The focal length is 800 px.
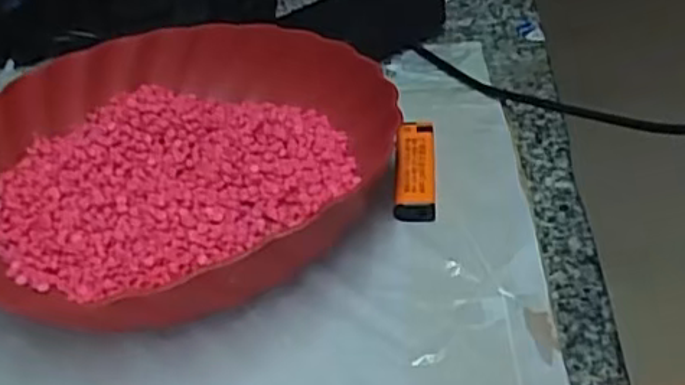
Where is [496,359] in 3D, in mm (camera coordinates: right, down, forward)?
(71, 76, 364)

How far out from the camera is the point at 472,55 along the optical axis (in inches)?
23.43

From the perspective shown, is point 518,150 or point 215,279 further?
point 518,150

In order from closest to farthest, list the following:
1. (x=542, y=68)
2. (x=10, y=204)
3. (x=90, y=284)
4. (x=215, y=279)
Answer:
(x=215, y=279) < (x=90, y=284) < (x=10, y=204) < (x=542, y=68)

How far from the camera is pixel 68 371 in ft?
1.249

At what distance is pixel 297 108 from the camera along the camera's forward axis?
20.39 inches

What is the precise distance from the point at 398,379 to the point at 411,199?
0.370ft

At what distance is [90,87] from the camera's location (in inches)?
21.13

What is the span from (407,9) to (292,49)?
0.161 meters

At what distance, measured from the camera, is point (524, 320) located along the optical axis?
380 mm

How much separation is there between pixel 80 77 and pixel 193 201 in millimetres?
140

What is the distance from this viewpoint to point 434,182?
0.443 m

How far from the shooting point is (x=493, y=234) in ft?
1.408

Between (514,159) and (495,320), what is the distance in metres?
0.138

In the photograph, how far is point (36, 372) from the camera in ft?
1.260

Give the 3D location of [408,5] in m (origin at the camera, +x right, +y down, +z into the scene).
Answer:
(0.054, -0.151, 0.644)

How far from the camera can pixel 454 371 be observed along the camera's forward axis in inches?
14.19

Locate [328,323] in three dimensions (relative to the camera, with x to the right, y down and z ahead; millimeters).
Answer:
(-6, 63, 388)

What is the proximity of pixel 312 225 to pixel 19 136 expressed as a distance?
23.5 centimetres

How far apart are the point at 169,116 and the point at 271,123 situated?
7.4 centimetres

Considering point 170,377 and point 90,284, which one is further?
point 90,284

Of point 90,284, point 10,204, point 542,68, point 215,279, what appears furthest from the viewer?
point 542,68

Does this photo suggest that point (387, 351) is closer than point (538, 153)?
Yes
